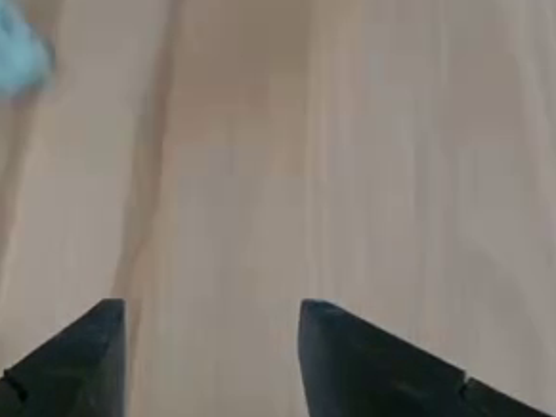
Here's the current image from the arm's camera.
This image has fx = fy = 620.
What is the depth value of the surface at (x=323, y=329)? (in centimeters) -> Close to 9.6 cm.
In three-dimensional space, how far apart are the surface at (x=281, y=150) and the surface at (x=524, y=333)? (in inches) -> Roughly 3.5 in.
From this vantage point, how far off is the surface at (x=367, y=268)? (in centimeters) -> Approximately 19.6 cm.
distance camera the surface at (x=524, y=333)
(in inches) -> Looks like 7.5 in.
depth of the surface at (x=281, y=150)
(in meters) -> The surface at (x=281, y=150) sits about 0.209 m away.
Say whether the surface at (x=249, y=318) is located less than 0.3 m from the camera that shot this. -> Yes
